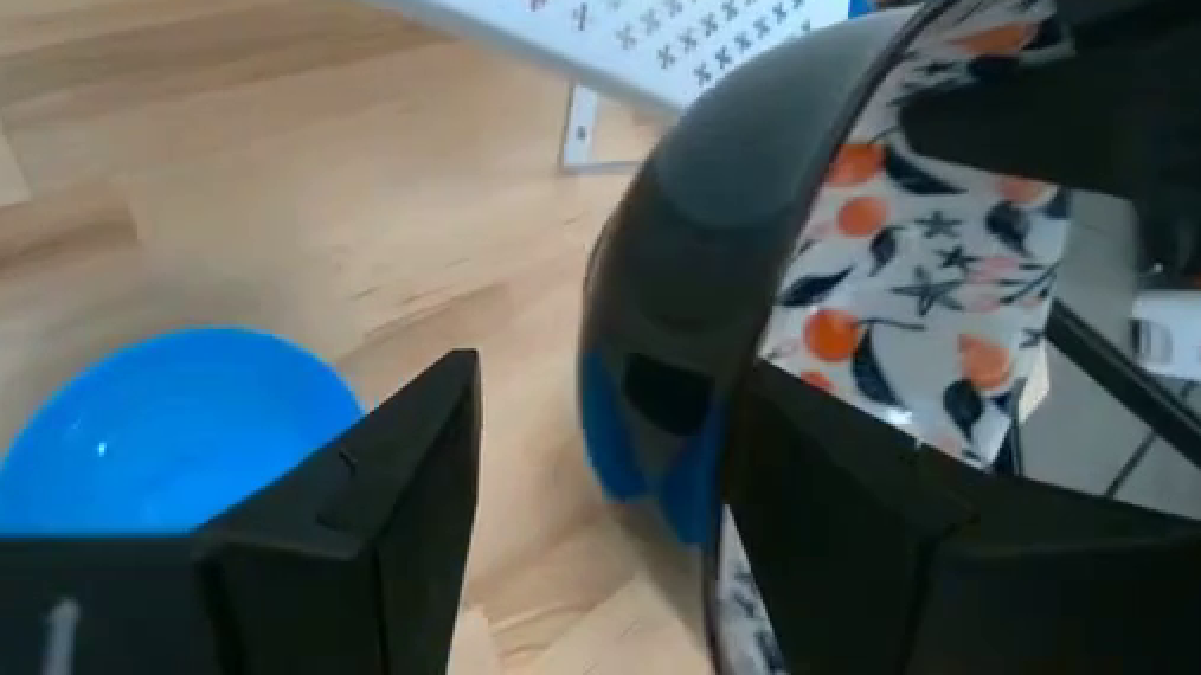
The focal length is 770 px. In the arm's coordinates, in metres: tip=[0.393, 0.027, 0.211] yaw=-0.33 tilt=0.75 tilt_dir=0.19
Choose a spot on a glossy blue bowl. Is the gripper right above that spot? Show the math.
Glossy blue bowl: pixel (181, 425)
Going straight down, the gripper lands at: (602, 390)
Error right in the image: about -0.004 m
Error up in the image: about -0.041 m
Image right, in the arm's axes = (cos(yaw), sin(yaw)) = (cos(-0.33), sin(-0.33)) = (0.946, -0.324)
Image up, in the arm's axes = (-sin(yaw), cos(yaw)) = (0.324, 0.946)
Move = error right * image right + error up * image up = -0.004 * (0.946, -0.324) + (-0.041) * (0.324, 0.946) = (-0.017, -0.037) m
New position = tip + move = (0.393, 0.027) + (-0.017, -0.037) = (0.376, -0.010) m
Distance to move = sqrt((-0.017)^2 + (-0.037)^2) = 0.041 m
Lined up (within 0.02 m)? 0.041 >= 0.02, so no
